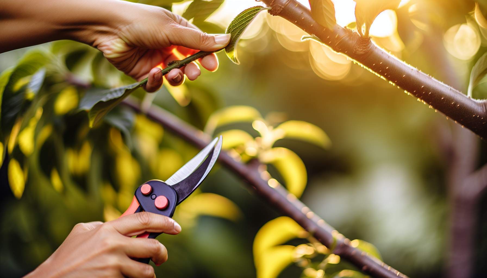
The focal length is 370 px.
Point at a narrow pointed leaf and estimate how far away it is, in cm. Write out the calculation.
Location: (119, 94)
Endpoints: (82, 109), (220, 49)
Size in the image = sqrt((220 - 82)**2 + (109 - 49)**2) = 150 px
Actual size ~ 14.0 cm
Distance from the camera = focal length * actual size / size in the image = 370 * 14.0 / 150 = 34.5 cm
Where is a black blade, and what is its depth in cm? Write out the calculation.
Location: (197, 174)
Endpoints: (177, 204), (221, 139)
Size in the image = sqrt((221 - 177)**2 + (204 - 139)**2) = 78 px
Actual size ~ 8.0 cm
Distance from the camera = focal length * actual size / size in the image = 370 * 8.0 / 78 = 37.9 cm
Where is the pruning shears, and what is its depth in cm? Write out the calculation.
Location: (174, 187)
Endpoints: (137, 235), (221, 143)
Size in the image = sqrt((221 - 137)**2 + (235 - 143)**2) = 125 px
Actual size ~ 12.4 cm
Distance from the camera = focal length * actual size / size in the image = 370 * 12.4 / 125 = 36.7 cm
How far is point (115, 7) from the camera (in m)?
0.38
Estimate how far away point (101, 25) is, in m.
0.39
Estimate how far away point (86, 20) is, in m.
0.38
